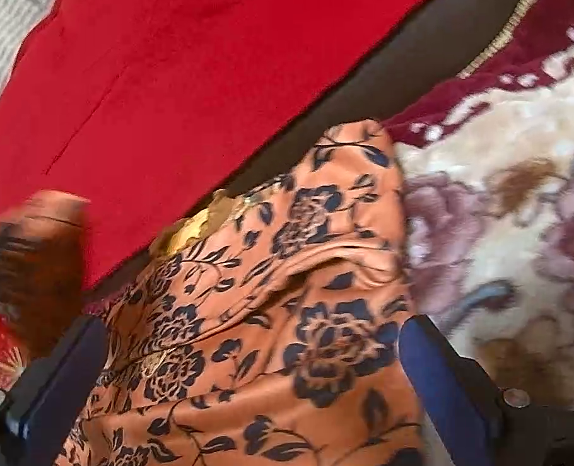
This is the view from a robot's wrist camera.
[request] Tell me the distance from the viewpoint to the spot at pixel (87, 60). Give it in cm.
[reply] 56.6 cm.
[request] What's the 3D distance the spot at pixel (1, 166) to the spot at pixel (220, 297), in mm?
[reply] 792 mm.
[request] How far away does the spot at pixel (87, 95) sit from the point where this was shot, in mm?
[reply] 588 mm.
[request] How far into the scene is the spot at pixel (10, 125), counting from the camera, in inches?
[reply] 27.8 in.
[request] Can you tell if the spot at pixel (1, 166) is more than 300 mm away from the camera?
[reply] Yes.
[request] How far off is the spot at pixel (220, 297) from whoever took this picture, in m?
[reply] 0.335 m.
